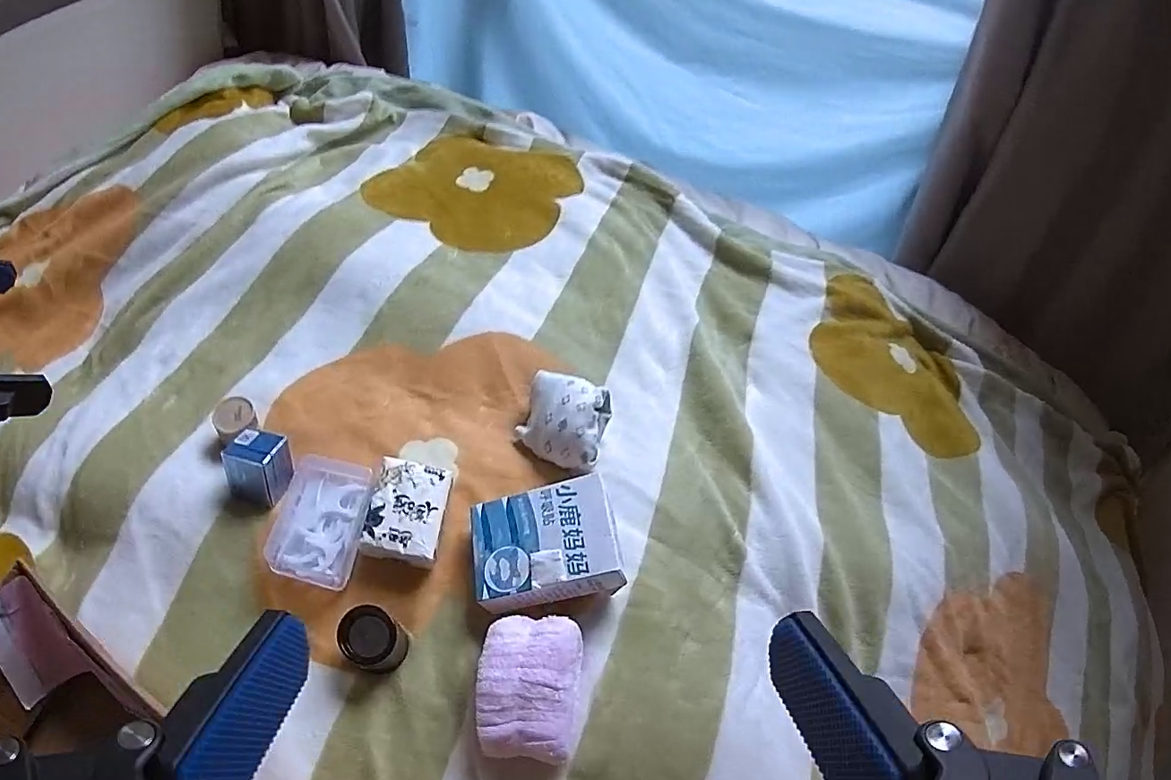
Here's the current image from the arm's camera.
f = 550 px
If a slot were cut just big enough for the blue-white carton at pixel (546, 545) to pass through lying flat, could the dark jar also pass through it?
yes
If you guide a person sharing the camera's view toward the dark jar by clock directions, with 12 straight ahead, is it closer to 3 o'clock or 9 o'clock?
9 o'clock
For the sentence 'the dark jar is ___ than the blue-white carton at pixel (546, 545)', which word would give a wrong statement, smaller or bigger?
bigger
